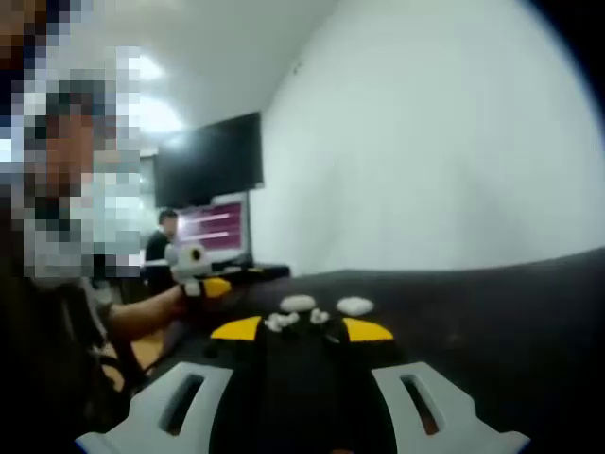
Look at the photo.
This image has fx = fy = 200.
> Is it the spot at [301, 299] or the spot at [466, 185] that's farther from the camera?
spot at [466, 185]
> I'd like to know the distance between the white case at pixel [299, 302] and the spot at [319, 252]. Give it in mm. Just the number.
821
> From where the camera stands, is the spot at [296, 395] or the white case at pixel [299, 302] closer?
spot at [296, 395]
> What's the depth to the spot at [428, 317], in mm? Just the number.
217
